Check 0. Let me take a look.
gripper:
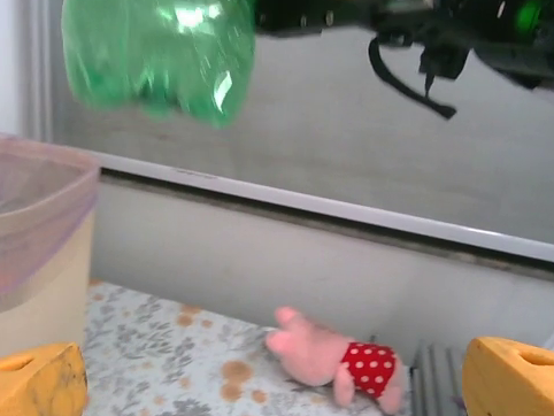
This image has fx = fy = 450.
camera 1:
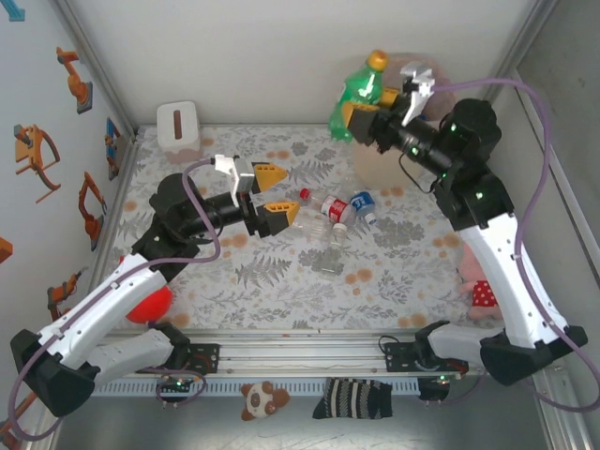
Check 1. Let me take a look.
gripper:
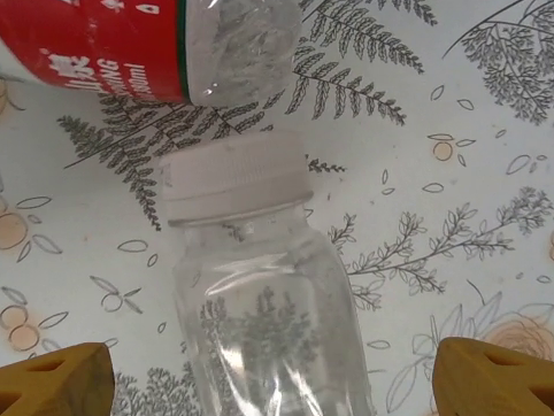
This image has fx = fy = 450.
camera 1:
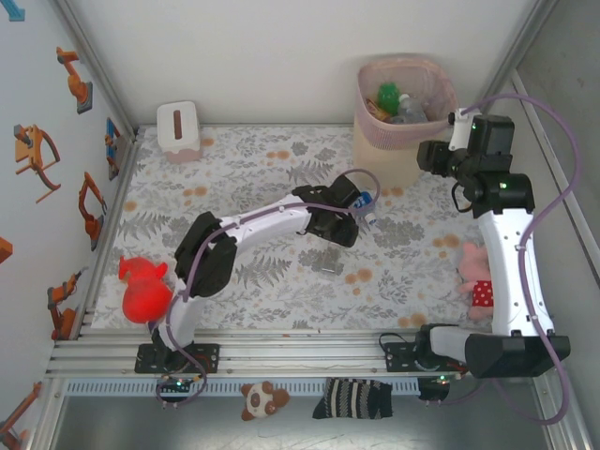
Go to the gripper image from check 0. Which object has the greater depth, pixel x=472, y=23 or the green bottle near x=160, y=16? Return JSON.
{"answer": "pixel x=472, y=23"}
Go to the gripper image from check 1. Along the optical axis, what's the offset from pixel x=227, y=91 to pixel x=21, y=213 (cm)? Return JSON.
{"answer_cm": 4.1}
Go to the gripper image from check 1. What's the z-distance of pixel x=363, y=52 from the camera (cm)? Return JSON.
{"answer_cm": 16.1}
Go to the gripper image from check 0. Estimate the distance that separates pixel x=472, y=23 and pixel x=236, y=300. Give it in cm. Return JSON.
{"answer_cm": 77.8}
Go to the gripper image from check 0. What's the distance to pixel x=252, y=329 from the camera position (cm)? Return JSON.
{"answer_cm": 76.7}
